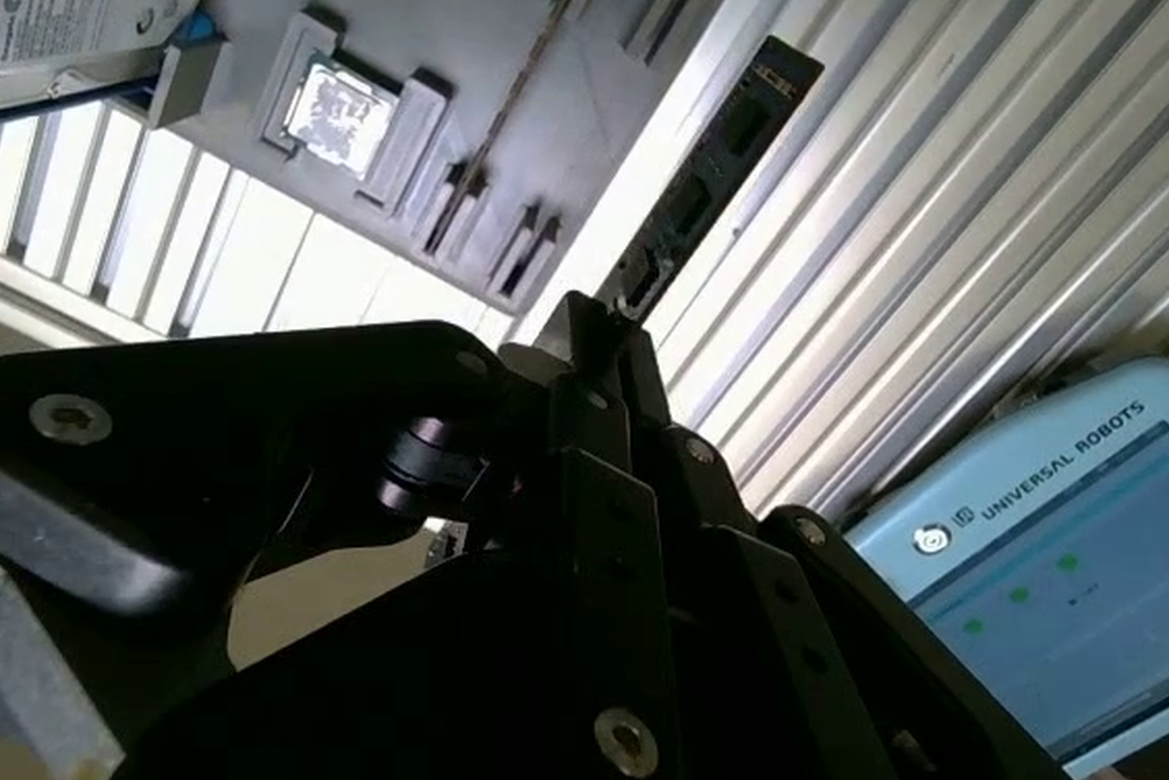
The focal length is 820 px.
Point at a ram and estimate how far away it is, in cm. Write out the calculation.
Position in the image: (709, 164)
Opposite edges: (625, 295), (797, 51)
Apparent size = sqrt((797 - 625)**2 + (295 - 51)**2) = 299 px
Actual size ~ 5.2 cm
Distance from the camera = focal length * actual size / apparent size = 820 * 5.2 / 299 = 14.3 cm
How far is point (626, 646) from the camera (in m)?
0.072
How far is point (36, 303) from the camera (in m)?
0.396
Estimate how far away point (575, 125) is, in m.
0.329
